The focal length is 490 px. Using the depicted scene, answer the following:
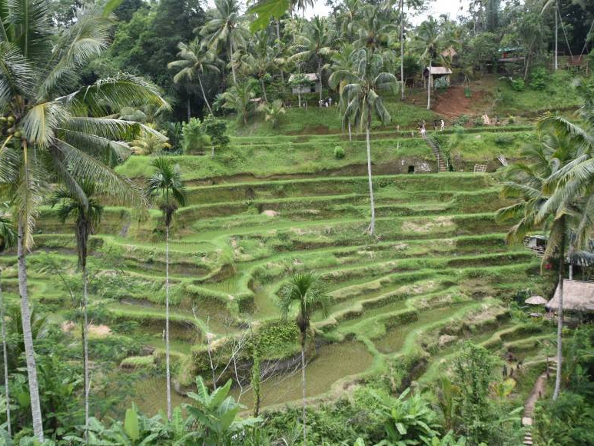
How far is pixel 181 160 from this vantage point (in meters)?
30.5

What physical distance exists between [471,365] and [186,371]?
29.7ft

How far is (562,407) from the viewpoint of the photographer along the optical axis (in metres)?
14.6

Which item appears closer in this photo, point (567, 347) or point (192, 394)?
point (192, 394)

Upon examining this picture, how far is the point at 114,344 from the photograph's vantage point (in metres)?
12.3

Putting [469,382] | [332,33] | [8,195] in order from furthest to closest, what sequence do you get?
1. [332,33]
2. [469,382]
3. [8,195]

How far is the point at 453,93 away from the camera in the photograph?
44.6 m

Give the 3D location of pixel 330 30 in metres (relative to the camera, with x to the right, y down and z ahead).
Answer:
(2.77, -15.78, 39.80)

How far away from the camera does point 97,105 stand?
27.6ft

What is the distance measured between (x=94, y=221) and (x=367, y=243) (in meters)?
17.7

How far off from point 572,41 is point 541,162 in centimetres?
4142

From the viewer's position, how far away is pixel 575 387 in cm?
1621

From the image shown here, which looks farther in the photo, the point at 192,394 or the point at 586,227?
the point at 586,227

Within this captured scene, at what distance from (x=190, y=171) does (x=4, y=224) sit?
19.0m

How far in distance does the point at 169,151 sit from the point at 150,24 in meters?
14.6

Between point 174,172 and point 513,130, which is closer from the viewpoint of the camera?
point 174,172

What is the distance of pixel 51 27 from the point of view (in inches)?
328

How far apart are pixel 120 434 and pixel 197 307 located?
10683 millimetres

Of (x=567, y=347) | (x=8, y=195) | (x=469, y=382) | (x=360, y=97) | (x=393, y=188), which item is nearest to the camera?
(x=8, y=195)

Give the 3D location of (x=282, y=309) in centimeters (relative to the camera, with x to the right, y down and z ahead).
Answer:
(-37, 219, 1229)

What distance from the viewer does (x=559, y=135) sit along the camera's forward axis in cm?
1306

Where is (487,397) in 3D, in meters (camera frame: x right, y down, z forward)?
(5.66, 5.17, 14.45)

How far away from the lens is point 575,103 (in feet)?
135
